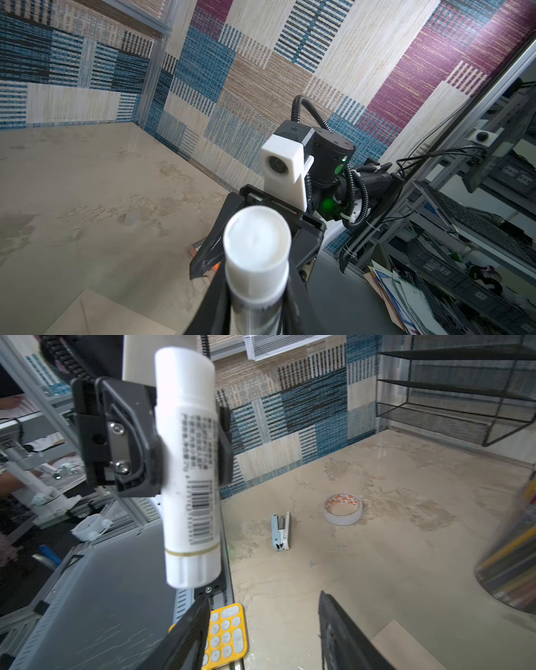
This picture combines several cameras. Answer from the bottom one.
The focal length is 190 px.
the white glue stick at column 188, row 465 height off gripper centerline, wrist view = up by 6.5 cm
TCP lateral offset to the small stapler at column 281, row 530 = right by 4.2 cm
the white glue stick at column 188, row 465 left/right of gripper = left
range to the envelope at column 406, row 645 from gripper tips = 29.3 cm
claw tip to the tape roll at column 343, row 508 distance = 44.1 cm
